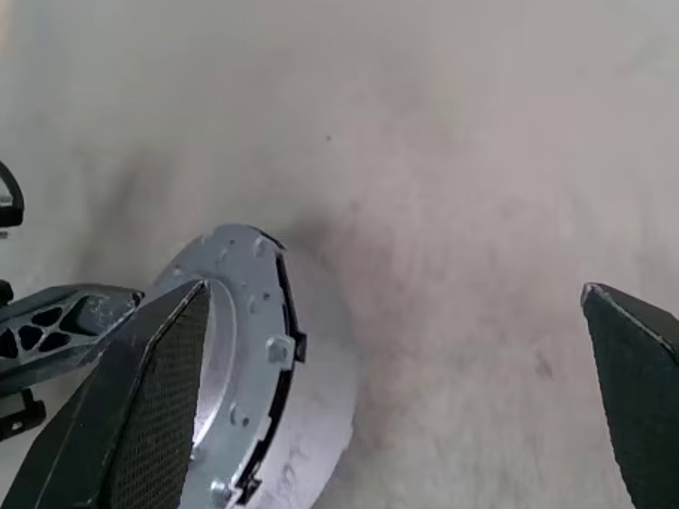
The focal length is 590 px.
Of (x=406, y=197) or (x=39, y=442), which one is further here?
(x=406, y=197)

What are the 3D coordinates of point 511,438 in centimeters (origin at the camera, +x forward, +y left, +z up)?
(17.6, -5.0, -5.3)

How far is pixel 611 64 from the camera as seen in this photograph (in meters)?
0.198

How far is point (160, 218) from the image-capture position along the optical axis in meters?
0.294

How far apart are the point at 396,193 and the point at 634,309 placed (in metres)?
0.140

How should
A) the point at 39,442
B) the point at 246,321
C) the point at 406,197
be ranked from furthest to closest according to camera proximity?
the point at 406,197, the point at 246,321, the point at 39,442

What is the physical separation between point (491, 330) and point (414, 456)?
4.6 cm

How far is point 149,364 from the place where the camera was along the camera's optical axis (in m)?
0.077

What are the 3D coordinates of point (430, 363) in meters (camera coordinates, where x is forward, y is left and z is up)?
(0.196, -0.029, -0.035)

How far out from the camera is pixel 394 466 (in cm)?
19.1

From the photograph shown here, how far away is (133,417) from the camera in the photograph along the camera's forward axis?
7.0 centimetres

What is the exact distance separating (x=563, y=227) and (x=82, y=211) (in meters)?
0.260

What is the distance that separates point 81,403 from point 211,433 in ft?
0.256

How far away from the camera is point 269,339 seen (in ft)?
0.494

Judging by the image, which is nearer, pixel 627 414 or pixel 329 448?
pixel 627 414

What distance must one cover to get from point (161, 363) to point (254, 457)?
0.068 m

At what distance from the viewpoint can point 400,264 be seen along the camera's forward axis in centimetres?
21.4

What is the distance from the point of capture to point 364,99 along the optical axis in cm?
24.9

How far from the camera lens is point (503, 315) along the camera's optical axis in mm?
189

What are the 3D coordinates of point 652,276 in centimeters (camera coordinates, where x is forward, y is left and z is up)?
(16.9, -8.9, -0.6)

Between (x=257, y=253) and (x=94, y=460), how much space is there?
0.106m

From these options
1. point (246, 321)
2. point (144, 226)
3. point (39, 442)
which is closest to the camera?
point (39, 442)

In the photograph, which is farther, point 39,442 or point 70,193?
point 70,193
